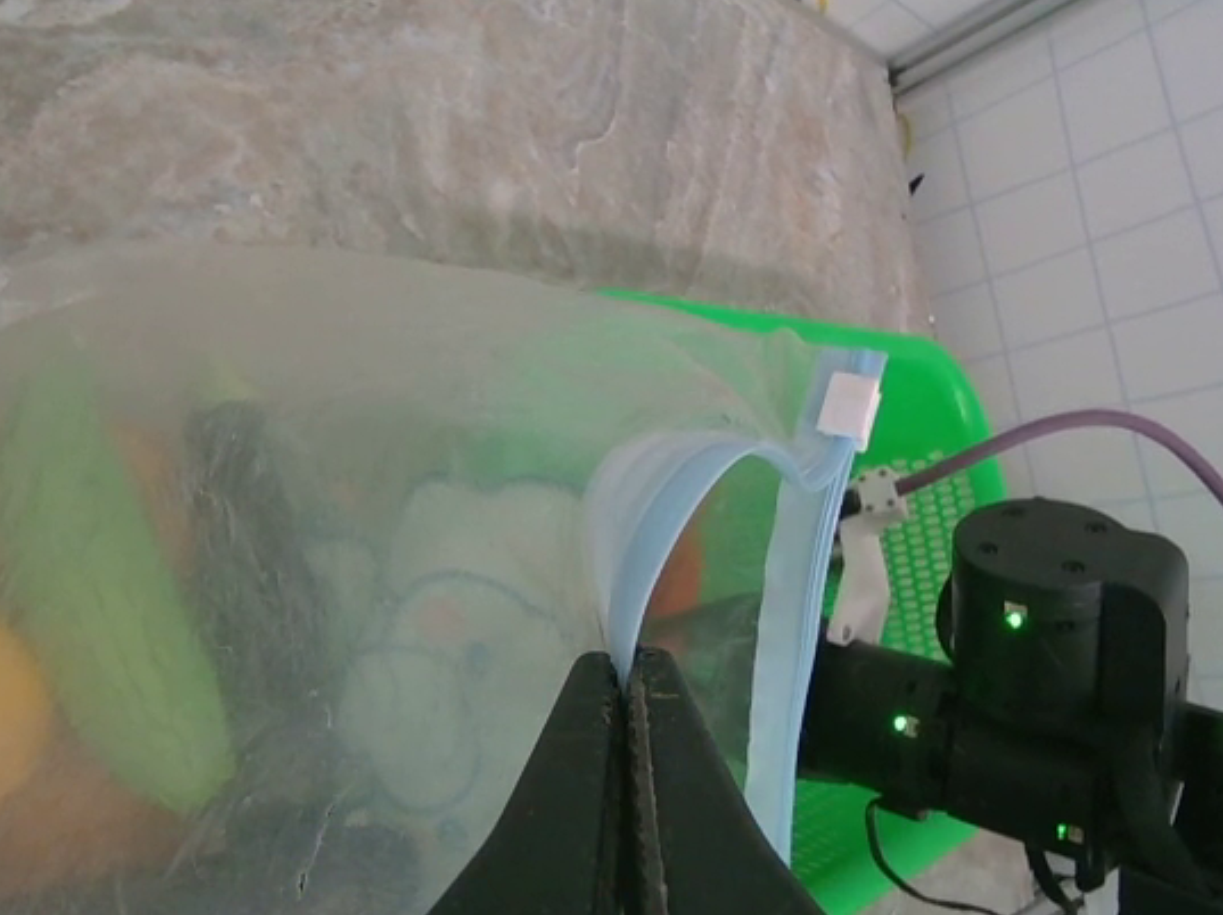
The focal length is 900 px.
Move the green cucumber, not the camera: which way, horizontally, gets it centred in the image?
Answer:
Right.
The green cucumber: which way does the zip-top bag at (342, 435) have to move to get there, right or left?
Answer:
Left.
